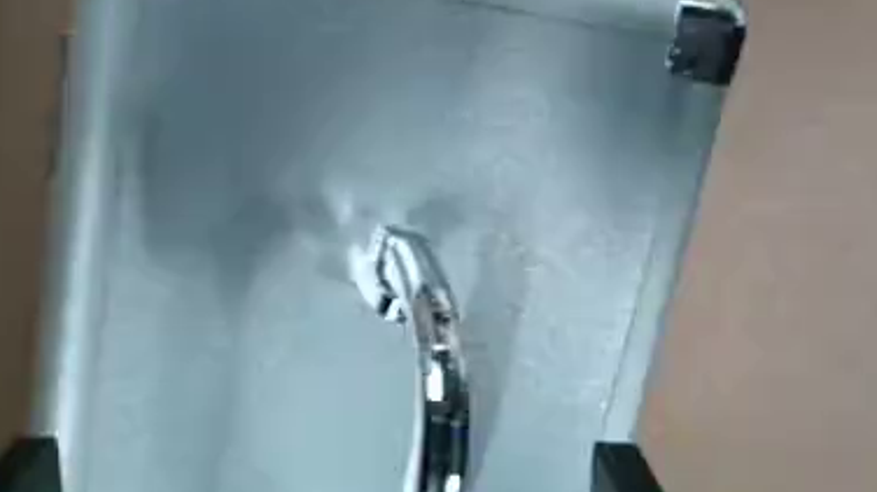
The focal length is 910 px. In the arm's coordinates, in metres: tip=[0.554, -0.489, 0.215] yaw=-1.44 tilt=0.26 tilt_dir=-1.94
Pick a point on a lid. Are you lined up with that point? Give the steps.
Lid: at (376, 266)
Where the gripper would land: (293, 325)
Gap right in the picture: about 0.019 m
Gap up in the picture: about 0.014 m
Picture right, in the arm's axes = (cos(yaw), sin(yaw)) = (cos(-1.44), sin(-1.44)) = (0.130, -0.991)
Picture up, in the arm's axes = (-sin(yaw), cos(yaw)) = (0.991, 0.130)
Move = gap right * picture right + gap up * picture up = 0.019 * (0.130, -0.991) + 0.014 * (0.991, 0.130) = (0.016, -0.017) m
New position = tip + move = (0.554, -0.489) + (0.016, -0.017) = (0.570, -0.506) m
Distance to move = sqrt(0.016^2 + (-0.017)^2) = 0.023 m
Lined up (within 0.02 m)? 0.023 >= 0.02, so no
